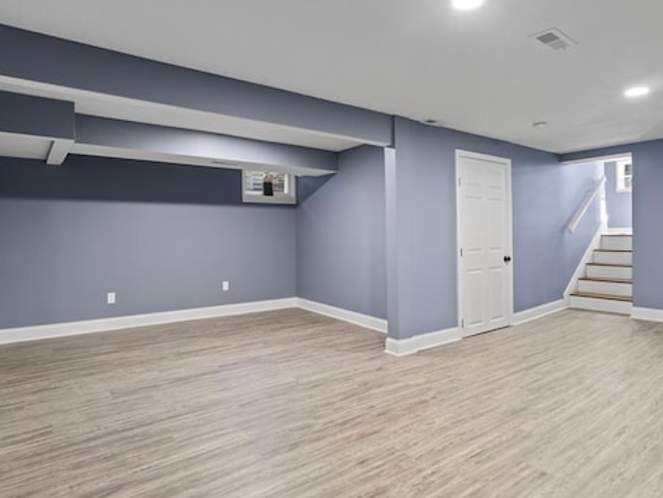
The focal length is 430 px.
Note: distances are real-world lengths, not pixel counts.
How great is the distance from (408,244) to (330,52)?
7.16 ft

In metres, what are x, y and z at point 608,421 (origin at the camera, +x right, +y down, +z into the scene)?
(1.81, 1.12, 2.65)

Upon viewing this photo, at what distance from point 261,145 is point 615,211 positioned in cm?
686

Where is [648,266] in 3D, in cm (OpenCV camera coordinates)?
(424, 23, 536)

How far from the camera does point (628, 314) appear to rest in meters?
5.73

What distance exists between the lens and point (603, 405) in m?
2.88

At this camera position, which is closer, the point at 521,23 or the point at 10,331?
the point at 521,23

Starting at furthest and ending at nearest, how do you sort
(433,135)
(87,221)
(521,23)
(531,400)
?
(87,221)
(433,135)
(531,400)
(521,23)

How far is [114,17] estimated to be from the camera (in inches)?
94.6

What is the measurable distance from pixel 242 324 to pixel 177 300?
3.37ft

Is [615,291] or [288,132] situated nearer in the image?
[288,132]

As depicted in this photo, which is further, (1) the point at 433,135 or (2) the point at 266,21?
(1) the point at 433,135

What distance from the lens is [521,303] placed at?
5658mm

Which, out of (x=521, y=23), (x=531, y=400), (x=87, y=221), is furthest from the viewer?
(x=87, y=221)

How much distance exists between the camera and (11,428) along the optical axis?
117 inches

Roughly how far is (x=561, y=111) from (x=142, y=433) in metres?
4.41

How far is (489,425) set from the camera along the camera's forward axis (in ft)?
8.80

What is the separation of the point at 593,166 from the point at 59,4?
7.60 metres

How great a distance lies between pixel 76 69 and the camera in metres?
2.75

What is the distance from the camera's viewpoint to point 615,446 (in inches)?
92.1

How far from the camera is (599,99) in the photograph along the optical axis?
3.58 meters

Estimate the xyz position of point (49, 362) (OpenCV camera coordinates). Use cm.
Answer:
(-271, 109, 439)

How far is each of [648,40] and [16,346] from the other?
6.42 meters
